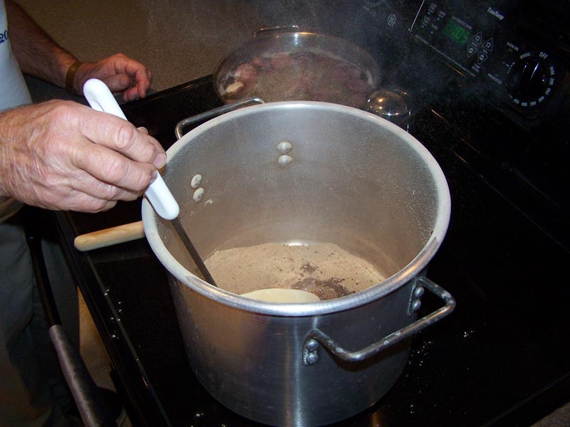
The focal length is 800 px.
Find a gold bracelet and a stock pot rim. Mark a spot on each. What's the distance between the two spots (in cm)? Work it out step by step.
Gold bracelet: at (72, 77), depth: about 121.5 cm
Stock pot rim: at (325, 304), depth: about 68.2 cm
Offset across the image: about 45.9 cm
Depth offset = 121.5 - 68.2 = 53.3 cm
Total distance = sqrt(offset across the image^2 + depth offset^2) = sqrt(45.9^2 + 53.3^2) = 70.3 cm
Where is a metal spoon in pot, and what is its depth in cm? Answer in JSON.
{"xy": [159, 185], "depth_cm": 76.3}
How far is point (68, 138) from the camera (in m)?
0.74
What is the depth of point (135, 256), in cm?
94.9
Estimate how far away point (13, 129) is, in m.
0.79
